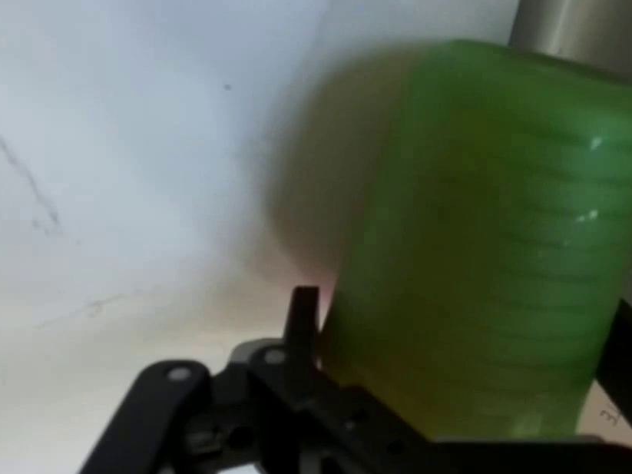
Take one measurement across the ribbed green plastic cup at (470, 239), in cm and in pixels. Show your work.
Actual size ~ 6.2 cm
Edge pixels: (369, 205), (621, 290)
Size in pixels = sqrt((621 - 369)**2 + (290 - 205)**2) = 266 px
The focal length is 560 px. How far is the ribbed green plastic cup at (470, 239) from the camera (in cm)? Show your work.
Depth = focal length * actual size / size in pixels = 560 * 6.2 / 266 = 13.1 cm
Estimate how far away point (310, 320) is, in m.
0.138
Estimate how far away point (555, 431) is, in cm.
13.6
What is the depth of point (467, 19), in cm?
14.5
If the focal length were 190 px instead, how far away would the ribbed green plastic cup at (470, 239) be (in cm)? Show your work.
Depth = focal length * actual size / size in pixels = 190 * 6.2 / 266 = 4.4 cm
